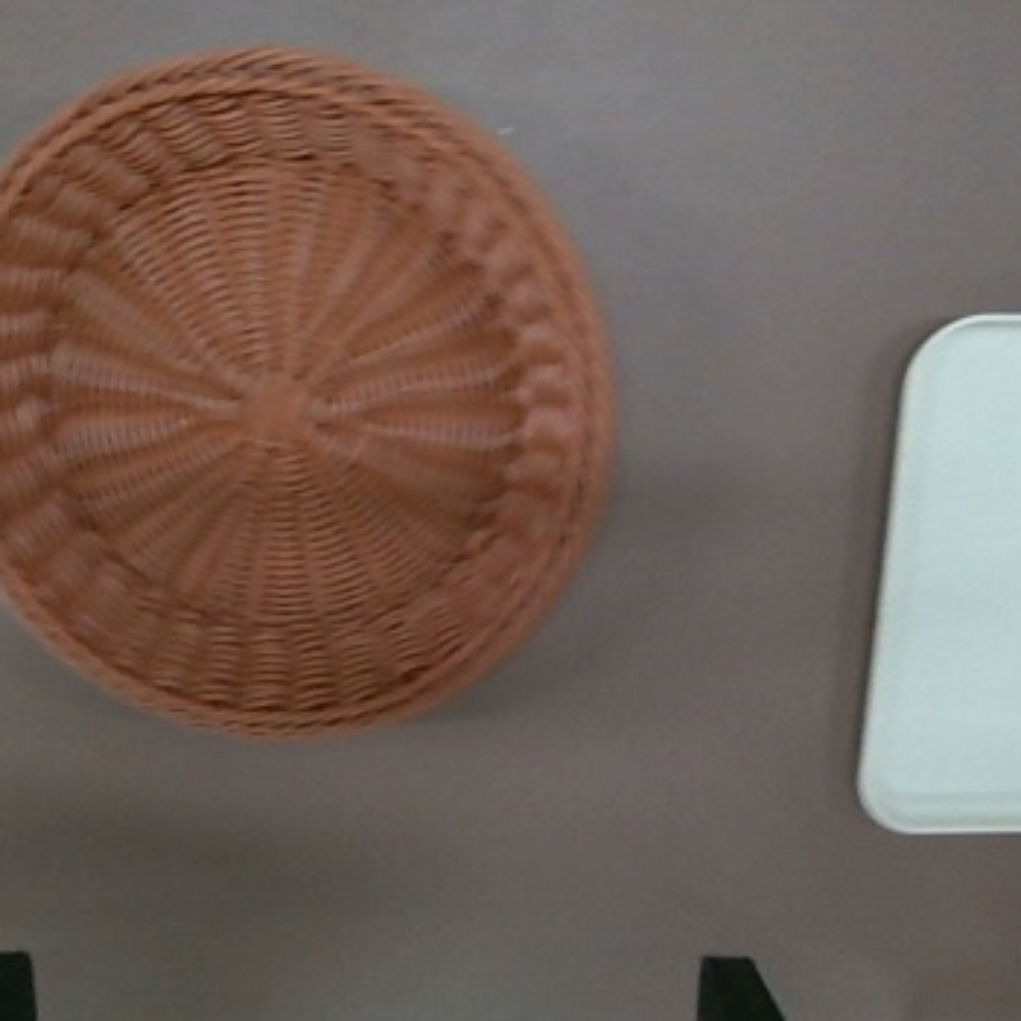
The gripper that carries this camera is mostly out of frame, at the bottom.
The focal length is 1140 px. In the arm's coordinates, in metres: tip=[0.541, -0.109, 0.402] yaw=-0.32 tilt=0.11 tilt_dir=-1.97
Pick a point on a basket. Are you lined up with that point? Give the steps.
Basket: pixel (272, 386)
Going straight down, the gripper lands at: (436, 498)
Error right in the picture ≈ -0.075 m
Error up in the picture ≈ 0.053 m
Picture right, in the arm's axes = (cos(yaw), sin(yaw)) = (cos(-0.32), sin(-0.32)) = (0.949, -0.315)
Picture up, in the arm's axes = (-sin(yaw), cos(yaw)) = (0.315, 0.949)
Move = error right * picture right + error up * picture up = -0.075 * (0.949, -0.315) + 0.053 * (0.315, 0.949) = (-0.054, 0.074) m
Target = tip + move = (0.541, -0.109) + (-0.054, 0.074) = (0.487, -0.035) m
Length of the move = sqrt((-0.054)^2 + 0.074^2) = 0.092 m
Lined up (within 0.02 m)? 0.092 >= 0.02, so no
